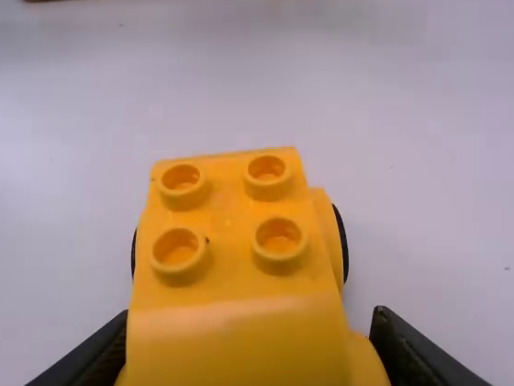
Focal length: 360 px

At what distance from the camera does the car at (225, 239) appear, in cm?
6.8 cm
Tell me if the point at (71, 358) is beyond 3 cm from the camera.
yep
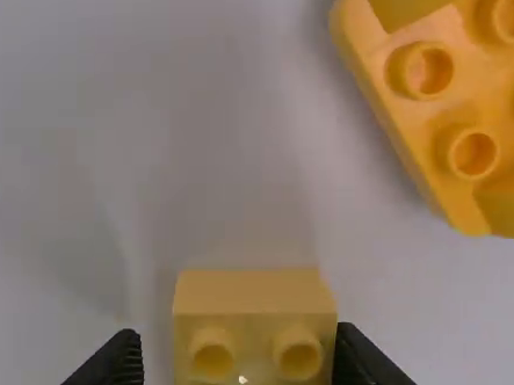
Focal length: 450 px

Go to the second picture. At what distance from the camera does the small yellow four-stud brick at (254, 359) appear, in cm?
8.6 cm
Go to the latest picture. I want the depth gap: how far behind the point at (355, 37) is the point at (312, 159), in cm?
2.6 cm
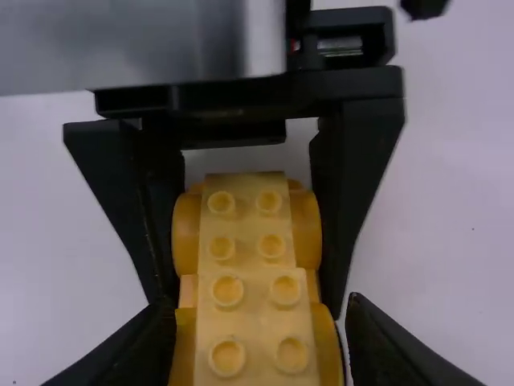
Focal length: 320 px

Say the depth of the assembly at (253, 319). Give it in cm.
8.7 cm
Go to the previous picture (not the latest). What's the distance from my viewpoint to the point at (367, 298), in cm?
11.1 cm
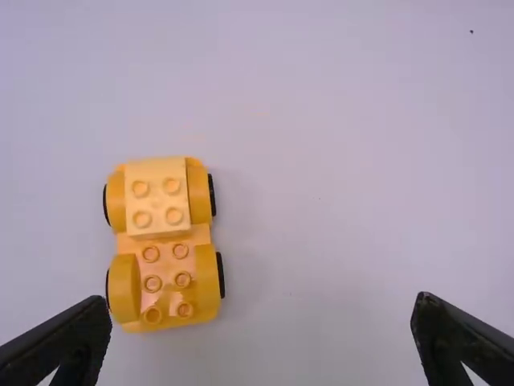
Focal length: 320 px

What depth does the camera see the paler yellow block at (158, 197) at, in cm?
16.5 cm
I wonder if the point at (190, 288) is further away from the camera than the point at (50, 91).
nope
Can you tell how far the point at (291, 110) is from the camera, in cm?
23.3 cm
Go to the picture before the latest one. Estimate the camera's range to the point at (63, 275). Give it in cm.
14.0 cm
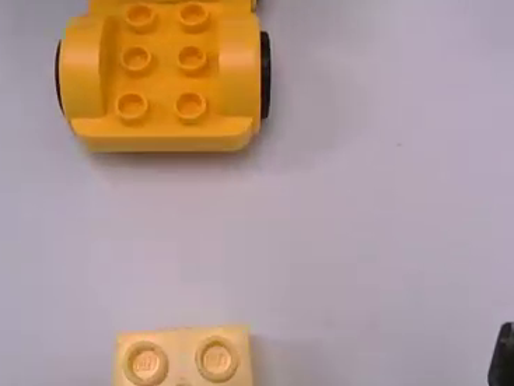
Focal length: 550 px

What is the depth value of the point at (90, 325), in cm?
15.0 cm
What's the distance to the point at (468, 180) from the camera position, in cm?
16.9 cm
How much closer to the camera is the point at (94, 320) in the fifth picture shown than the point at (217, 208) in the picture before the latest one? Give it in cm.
5.6 cm
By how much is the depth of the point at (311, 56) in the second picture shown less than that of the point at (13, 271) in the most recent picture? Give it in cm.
6.0 cm
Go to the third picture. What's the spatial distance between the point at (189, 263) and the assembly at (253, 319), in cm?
3.1 cm
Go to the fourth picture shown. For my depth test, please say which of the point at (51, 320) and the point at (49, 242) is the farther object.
the point at (49, 242)
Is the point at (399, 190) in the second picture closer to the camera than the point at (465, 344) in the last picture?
yep
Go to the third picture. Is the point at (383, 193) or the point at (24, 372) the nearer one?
the point at (24, 372)
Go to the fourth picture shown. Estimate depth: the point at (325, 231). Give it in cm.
21.2 cm
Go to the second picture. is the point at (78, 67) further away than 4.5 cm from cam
yep
